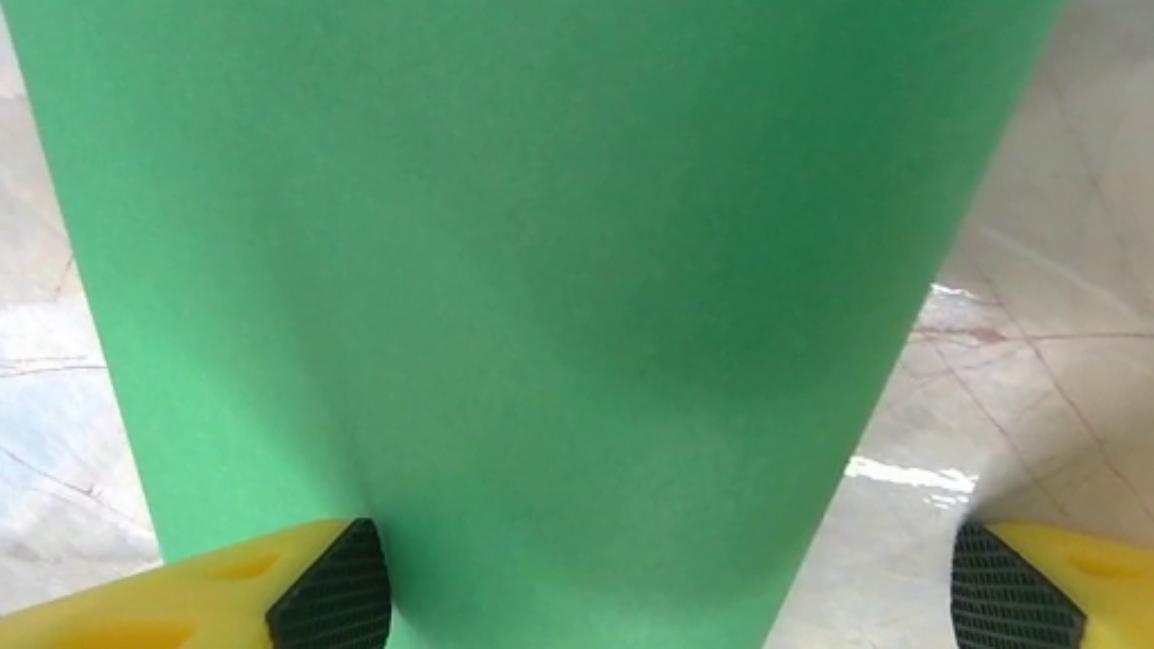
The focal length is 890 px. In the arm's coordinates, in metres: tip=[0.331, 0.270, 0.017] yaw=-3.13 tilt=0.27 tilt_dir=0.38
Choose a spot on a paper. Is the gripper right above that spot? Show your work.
Paper: at (560, 134)
Going straight down, the gripper lands at: (677, 548)
Gap right in the image ≈ -0.009 m
Gap up in the image ≈ 0.047 m
Image right, in the arm's axes = (cos(yaw), sin(yaw)) = (cos(-3.13), sin(-3.13)) = (-1.000, -0.012)
Image up, in the arm's axes = (-sin(yaw), cos(yaw)) = (0.012, -1.000)
Move = gap right × image right + gap up × image up = -0.009 × (-1.000, -0.012) + 0.047 × (0.012, -1.000) = (0.010, -0.047) m
New position = tip + move = (0.331, 0.270) + (0.010, -0.047) = (0.341, 0.223) m
Distance to move = √(0.010² + (-0.047)²) = 0.048 m
Lined up (within 0.02 m)? 0.048 ≥ 0.02, so no
